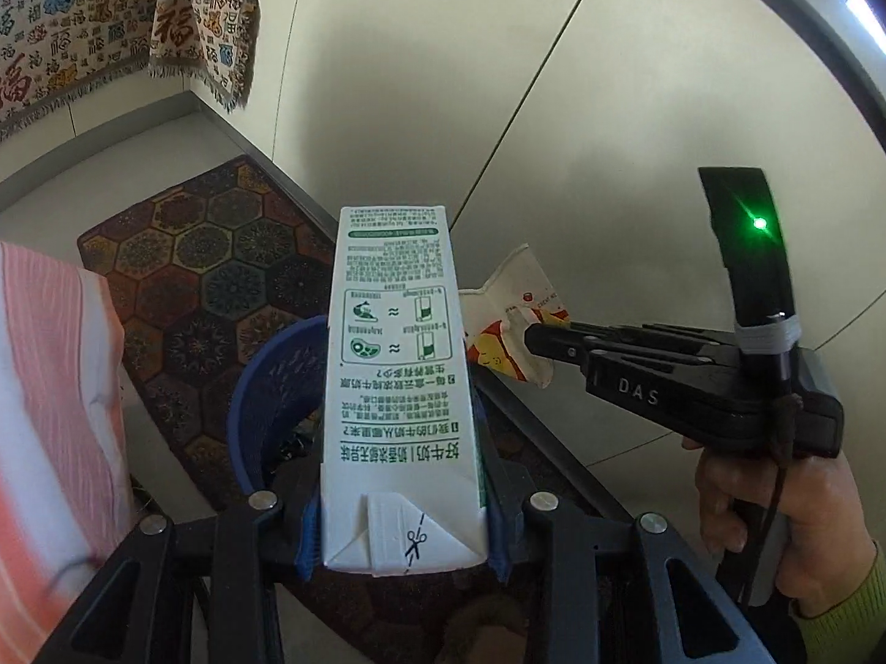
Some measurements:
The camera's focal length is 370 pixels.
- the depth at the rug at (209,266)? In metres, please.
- 0.630 m
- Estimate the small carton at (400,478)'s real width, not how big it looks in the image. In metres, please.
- 0.037 m
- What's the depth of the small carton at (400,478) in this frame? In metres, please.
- 0.081 m
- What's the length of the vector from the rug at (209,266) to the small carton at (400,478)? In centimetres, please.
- 67.1 cm
